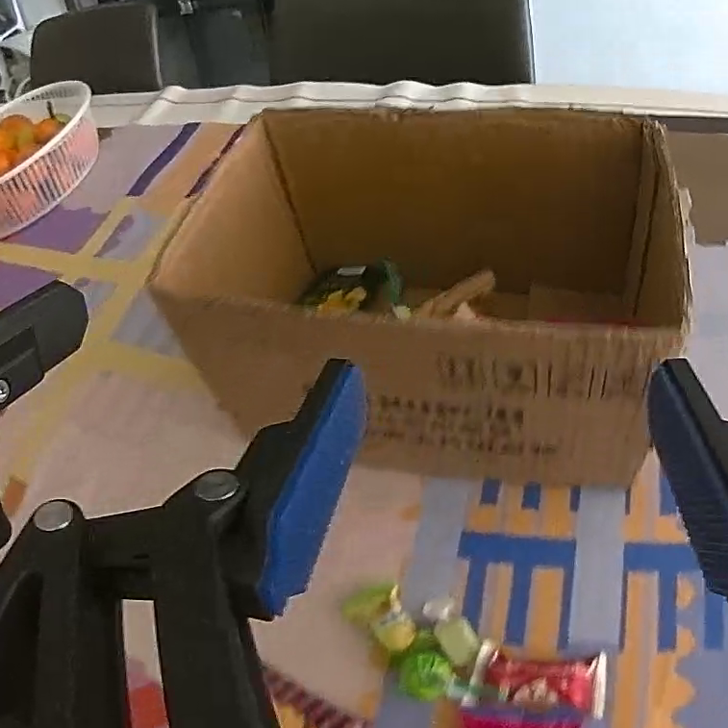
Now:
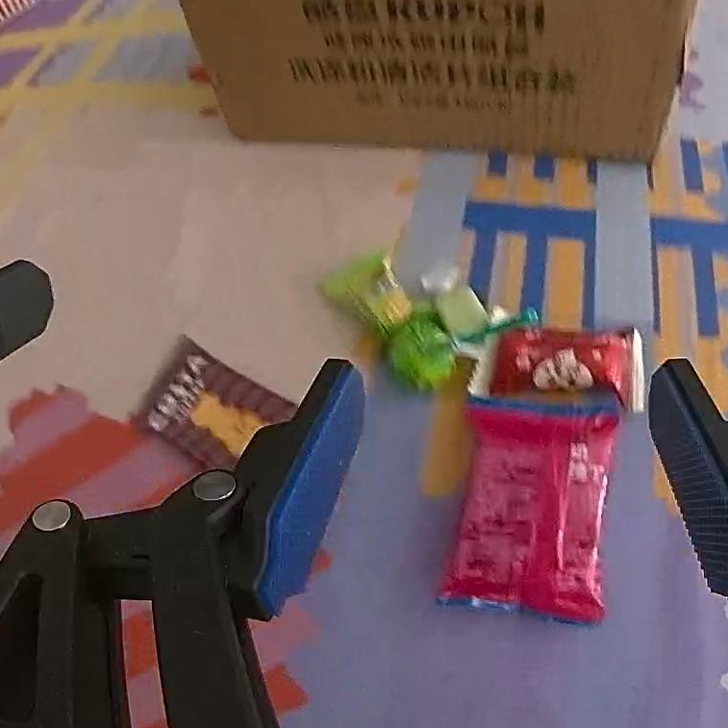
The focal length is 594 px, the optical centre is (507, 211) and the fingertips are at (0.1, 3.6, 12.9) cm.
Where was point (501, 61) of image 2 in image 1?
[486, 437]
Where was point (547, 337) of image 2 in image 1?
[525, 668]
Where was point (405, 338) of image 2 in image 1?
[409, 665]
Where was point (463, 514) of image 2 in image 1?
out of view
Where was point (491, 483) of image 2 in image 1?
out of view
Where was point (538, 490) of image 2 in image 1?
out of view
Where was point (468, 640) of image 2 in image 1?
out of view
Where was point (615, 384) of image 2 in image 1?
[577, 705]
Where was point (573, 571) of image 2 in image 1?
out of view
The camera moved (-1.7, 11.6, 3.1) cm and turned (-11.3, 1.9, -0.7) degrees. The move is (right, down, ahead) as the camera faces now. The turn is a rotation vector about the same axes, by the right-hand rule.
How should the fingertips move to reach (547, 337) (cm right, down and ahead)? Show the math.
Match in image 1: (525, 668)
Lens distortion: too large to triangulate
Depth by eye: about 21.7 cm
Right of the camera = (x - centre x) * depth / focal length = (547 - 507) * 21.7 / 594 = 1.5 cm
Down from the camera = (y - centre y) * depth / focal length = (337 - 211) * 21.7 / 594 = 4.6 cm
From the fingertips = (right, down, depth) - fingertips = (1.5, 4.6, 21.7) - (0.1, 3.6, 12.9) = (1.4, 1.0, 8.8) cm
Between the fingers? no
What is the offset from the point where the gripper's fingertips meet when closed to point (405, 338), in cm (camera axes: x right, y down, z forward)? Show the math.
Match in image 1: (409, 665)
Lens distortion: too large to triangulate
Depth by eye: about 21.5 cm
Right of the camera = (x - centre x) * depth / focal length = (405 - 507) * 21.5 / 594 = -3.7 cm
Down from the camera = (y - centre y) * depth / focal length = (338 - 211) * 21.5 / 594 = 4.6 cm
From the fingertips = (right, down, depth) - fingertips = (-3.7, 4.6, 21.5) - (0.1, 3.6, 12.9) = (-3.8, 1.0, 8.6) cm
Between the fingers? no
